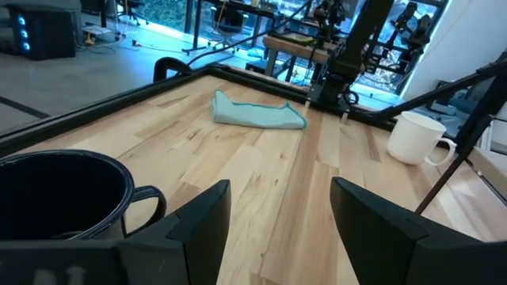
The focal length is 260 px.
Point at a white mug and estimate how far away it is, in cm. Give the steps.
Position in the image: (417, 131)
Opposite edges: (413, 164), (433, 120)
Size in pixels = √((433 - 413)² + (164 - 120)²) = 48 px
True size ≈ 10.2 cm
Distance = focal length · true size / size in pixels = 260 · 10.2 / 48 = 55.2 cm
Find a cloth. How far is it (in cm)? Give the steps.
Position in the image: (243, 114)
Opposite edges: (211, 105), (305, 118)
Size in pixels = √((305 - 211)² + (118 - 105)²) = 95 px
True size ≈ 21.0 cm
Distance = focal length · true size / size in pixels = 260 · 21.0 / 95 = 57.5 cm
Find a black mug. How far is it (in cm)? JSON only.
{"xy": [69, 191], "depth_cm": 21.1}
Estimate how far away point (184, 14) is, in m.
4.312
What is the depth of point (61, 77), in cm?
233.0
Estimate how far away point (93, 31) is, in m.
3.262
